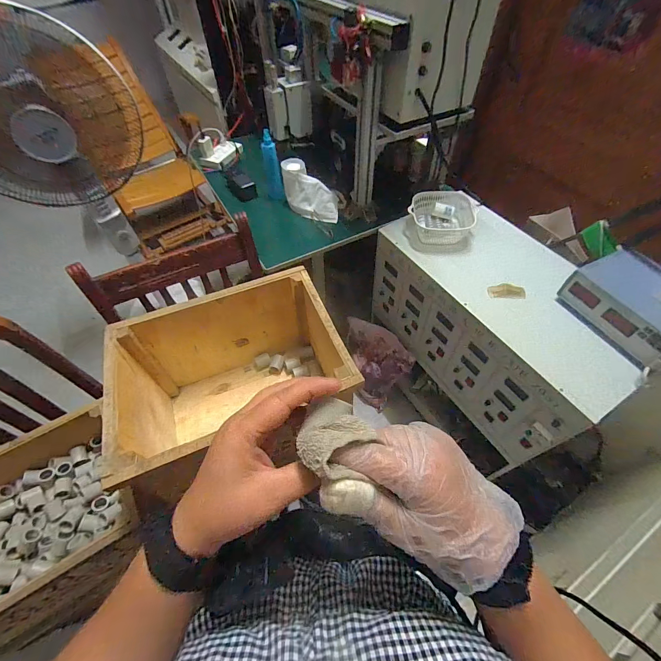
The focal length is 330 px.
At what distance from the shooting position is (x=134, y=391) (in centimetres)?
61.9

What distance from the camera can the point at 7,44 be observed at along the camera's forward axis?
0.870 m

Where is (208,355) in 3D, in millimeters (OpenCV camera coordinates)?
(-292, 60, 794)

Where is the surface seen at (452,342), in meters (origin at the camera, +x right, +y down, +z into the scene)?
(0.346, 0.033, 0.939)

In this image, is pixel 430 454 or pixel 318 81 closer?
pixel 430 454

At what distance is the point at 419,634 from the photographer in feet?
0.743

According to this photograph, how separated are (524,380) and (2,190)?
1.537 metres

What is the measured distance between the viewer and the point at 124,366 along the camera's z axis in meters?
0.608

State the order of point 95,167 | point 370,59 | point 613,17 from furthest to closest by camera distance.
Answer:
1. point 95,167
2. point 613,17
3. point 370,59

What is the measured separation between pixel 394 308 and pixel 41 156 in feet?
3.871

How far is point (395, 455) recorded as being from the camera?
21.3 cm

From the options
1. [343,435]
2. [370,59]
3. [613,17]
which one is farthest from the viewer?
[613,17]

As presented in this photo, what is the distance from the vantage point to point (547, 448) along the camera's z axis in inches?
31.03

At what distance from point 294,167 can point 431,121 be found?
408mm

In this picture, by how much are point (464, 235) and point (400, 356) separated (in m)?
0.495

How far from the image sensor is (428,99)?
78.5cm

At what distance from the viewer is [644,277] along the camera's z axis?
0.743 meters

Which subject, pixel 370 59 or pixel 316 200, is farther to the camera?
pixel 316 200

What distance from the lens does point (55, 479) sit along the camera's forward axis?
0.779 meters

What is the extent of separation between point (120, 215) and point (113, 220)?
0.033 m

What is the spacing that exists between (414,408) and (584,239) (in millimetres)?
837

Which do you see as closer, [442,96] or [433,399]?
[442,96]

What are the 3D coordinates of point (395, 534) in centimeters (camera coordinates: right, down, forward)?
(4.2, 13.1, 21.3)
